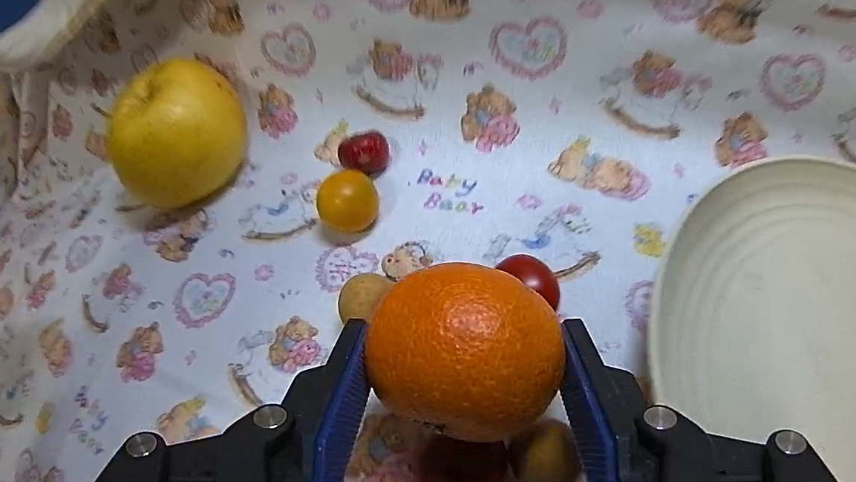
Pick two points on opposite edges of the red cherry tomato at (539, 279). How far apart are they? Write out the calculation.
Actual size ≈ 2.3 cm
Endpoints: (508, 257), (560, 294)
Size in pixels = √((560 - 508)² + (294 - 257)²) = 64 px
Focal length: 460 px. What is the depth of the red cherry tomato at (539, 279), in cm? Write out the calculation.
Distance from the camera = focal length · actual size / size in pixels = 460 · 2.3 / 64 = 16.5 cm
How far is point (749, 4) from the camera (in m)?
0.155
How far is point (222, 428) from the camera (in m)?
0.143
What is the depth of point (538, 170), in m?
0.221
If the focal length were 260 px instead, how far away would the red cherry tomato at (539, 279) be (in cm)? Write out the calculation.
Distance from the camera = focal length · actual size / size in pixels = 260 · 2.3 / 64 = 9.3 cm
